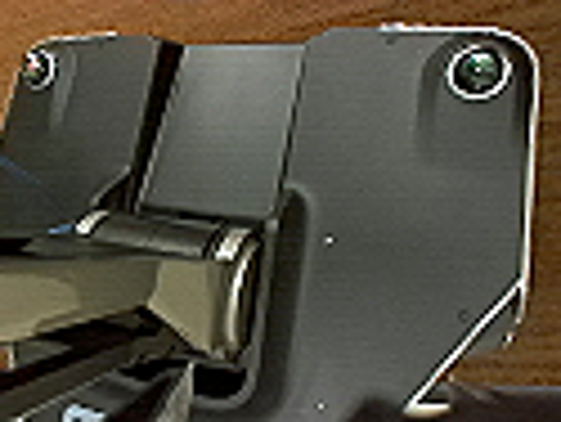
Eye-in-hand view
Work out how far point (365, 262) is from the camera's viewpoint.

40.9 cm

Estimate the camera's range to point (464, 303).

39.2 cm

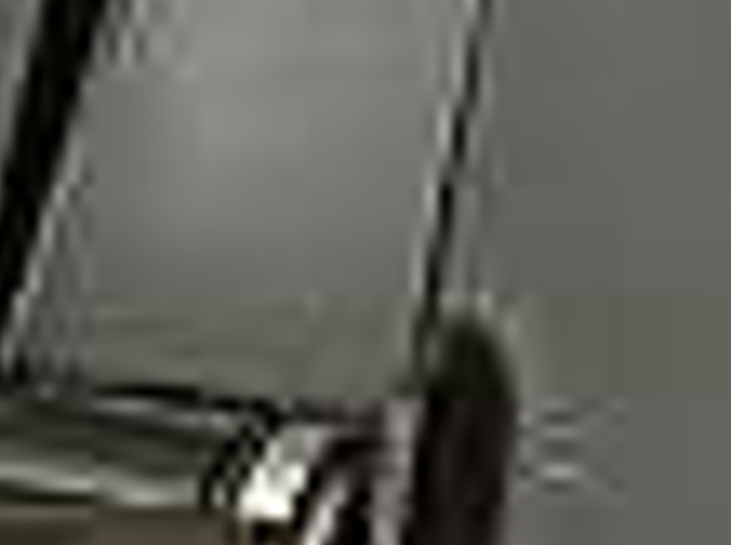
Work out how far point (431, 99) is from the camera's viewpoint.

48.5 cm

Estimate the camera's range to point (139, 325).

49.0 cm

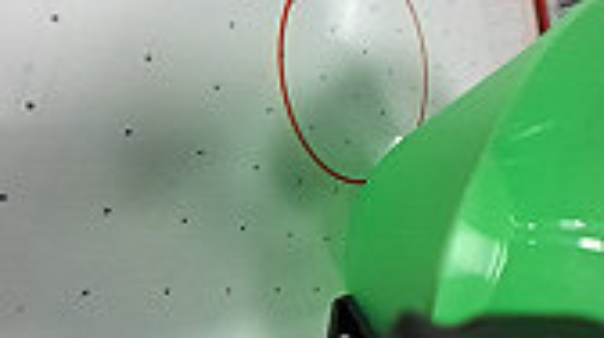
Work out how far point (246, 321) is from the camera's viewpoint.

13.1 cm

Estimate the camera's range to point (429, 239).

9.4 cm

